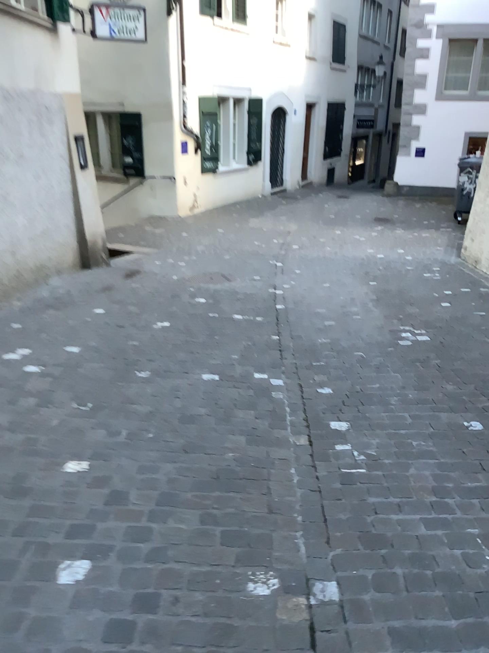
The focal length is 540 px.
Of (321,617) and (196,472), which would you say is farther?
(196,472)

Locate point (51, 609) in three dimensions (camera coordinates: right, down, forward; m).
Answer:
(-0.56, 0.85, 1.58)

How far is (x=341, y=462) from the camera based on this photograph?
2504mm

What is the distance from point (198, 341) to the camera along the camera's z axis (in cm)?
424

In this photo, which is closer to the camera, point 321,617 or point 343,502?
point 321,617

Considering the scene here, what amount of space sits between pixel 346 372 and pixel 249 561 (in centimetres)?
199

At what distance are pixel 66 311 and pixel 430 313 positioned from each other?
335 centimetres

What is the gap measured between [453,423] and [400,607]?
145 cm

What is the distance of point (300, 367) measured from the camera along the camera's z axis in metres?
3.77

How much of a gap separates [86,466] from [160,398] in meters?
0.85

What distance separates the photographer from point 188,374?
355 cm

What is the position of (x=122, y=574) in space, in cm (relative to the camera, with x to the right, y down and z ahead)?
(-39, 82, 174)

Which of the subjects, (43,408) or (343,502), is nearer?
(343,502)

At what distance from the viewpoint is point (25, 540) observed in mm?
1862

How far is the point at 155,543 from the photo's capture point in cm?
190

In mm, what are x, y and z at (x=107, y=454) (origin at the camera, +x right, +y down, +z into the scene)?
(-625, 616, 2477)

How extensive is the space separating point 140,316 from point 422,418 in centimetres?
275

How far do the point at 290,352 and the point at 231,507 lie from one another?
6.74ft

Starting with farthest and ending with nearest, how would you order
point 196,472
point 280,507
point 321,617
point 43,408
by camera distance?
point 43,408 > point 196,472 > point 280,507 > point 321,617

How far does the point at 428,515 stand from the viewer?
209cm

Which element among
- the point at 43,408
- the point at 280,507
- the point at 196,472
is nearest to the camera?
the point at 280,507

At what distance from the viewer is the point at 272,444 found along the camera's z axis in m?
2.68

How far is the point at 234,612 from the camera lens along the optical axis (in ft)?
5.28
